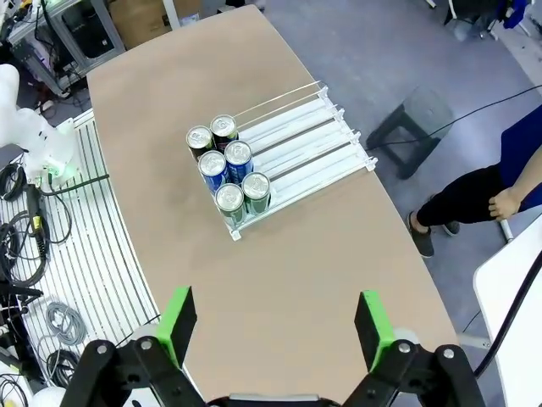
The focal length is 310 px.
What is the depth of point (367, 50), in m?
1.895
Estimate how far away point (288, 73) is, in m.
0.781
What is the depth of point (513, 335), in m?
0.616
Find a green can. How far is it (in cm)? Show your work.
Position in the image: (230, 203)
Opposite edges: (220, 210), (243, 198)
Size in pixels = sqrt((243 - 220)^2 + (210 - 198)^2) = 26 px
True size ≈ 4.5 cm
Distance = focal length * true size / size in pixels = 310 * 4.5 / 26 = 53.7 cm
